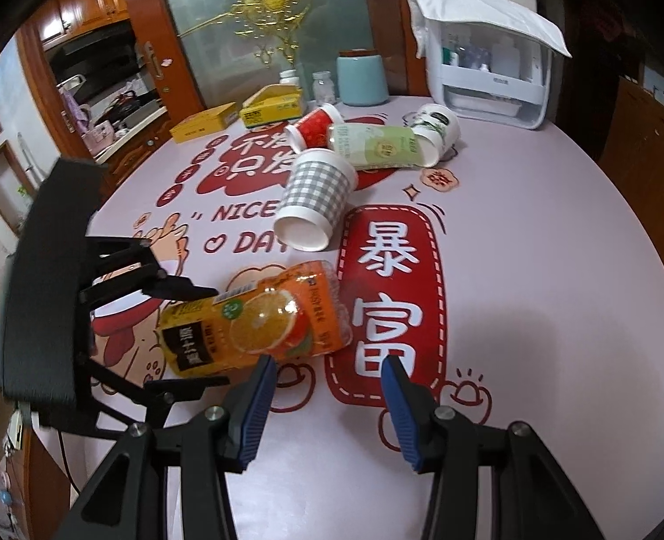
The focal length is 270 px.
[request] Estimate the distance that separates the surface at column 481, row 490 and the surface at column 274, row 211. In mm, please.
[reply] 341
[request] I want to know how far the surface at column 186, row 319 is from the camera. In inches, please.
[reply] 6.3
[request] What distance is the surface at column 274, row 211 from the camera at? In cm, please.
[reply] 31.5
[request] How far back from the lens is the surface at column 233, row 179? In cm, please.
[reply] 38.9
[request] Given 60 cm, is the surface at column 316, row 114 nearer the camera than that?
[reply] Yes.
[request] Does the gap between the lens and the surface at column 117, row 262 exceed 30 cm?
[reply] No.
